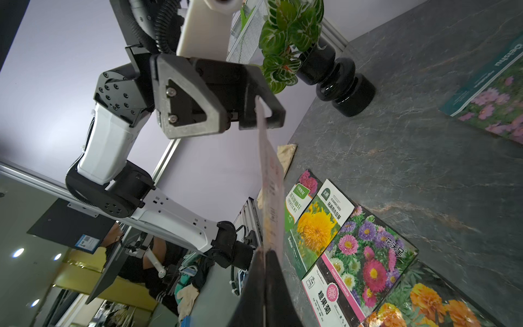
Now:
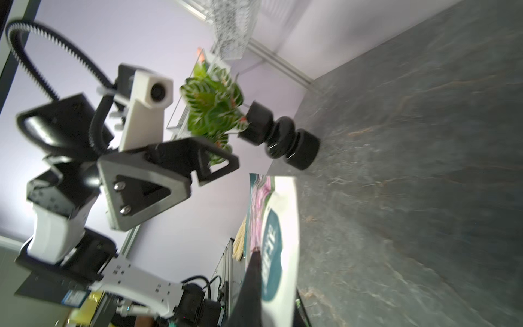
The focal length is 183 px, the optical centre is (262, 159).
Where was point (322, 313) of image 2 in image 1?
[411, 217]
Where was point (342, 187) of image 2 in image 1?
[420, 114]
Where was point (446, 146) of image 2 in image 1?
out of view
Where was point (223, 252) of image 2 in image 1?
[241, 210]
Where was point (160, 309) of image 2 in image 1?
[198, 241]
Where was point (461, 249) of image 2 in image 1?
out of view
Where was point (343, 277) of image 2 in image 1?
[436, 183]
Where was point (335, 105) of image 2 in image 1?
[393, 51]
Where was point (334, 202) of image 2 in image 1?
[410, 129]
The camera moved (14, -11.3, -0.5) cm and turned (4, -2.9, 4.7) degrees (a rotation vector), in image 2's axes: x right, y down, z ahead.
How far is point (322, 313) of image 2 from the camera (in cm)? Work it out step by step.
Same point in image 1: (411, 217)
Lens distortion: small, but non-square pixels can throw off triangulation
Depth by eye ≈ 23.6 cm
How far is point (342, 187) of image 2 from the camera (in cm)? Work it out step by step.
Same point in image 1: (420, 114)
Lens distortion: small
With the camera's turn undone = (420, 114) rotated by (-4, 2.9, -4.7) degrees = (430, 112)
Disparity in x = 430 − 342 = 88 px
Pixels from centre = 430 − 262 = 168 px
Depth = (focal length × move right − pixels from centre × move ahead) / disparity = (183 × 14 − 168 × (-0.5)) / 88 = (2562 − (-84)) / 88 = 2646 / 88 = 30.1 cm
